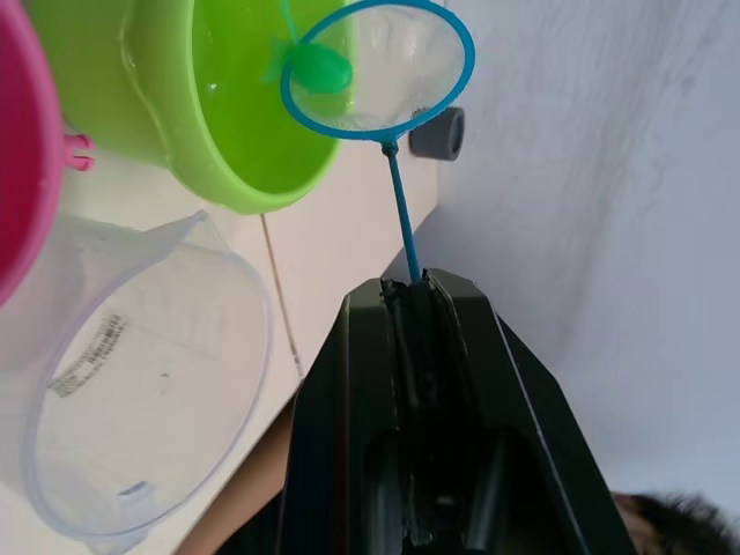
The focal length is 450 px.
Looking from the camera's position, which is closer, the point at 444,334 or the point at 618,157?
the point at 444,334

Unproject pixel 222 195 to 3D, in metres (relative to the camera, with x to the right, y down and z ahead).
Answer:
(-0.056, -0.029, 0.170)

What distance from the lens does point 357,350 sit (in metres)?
0.065

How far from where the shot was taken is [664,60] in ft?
1.628

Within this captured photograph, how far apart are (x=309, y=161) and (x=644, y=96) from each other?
19.69 inches

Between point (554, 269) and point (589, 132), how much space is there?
0.729 ft

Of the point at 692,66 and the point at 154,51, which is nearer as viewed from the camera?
the point at 154,51

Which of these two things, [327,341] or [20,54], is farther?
[20,54]

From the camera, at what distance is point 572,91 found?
0.553 meters

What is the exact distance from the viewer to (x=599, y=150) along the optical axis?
0.578m

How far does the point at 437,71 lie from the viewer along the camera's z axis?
17.0 centimetres

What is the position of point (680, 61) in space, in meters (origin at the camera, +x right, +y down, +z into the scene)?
(0.340, -0.233, 0.491)

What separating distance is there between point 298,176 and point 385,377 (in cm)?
15.1

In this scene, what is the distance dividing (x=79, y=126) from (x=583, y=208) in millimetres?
615

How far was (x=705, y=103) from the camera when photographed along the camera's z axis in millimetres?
501

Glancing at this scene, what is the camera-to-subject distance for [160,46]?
0.139 meters

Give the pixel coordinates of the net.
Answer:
(378, 72)

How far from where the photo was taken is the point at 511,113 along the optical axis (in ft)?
1.964
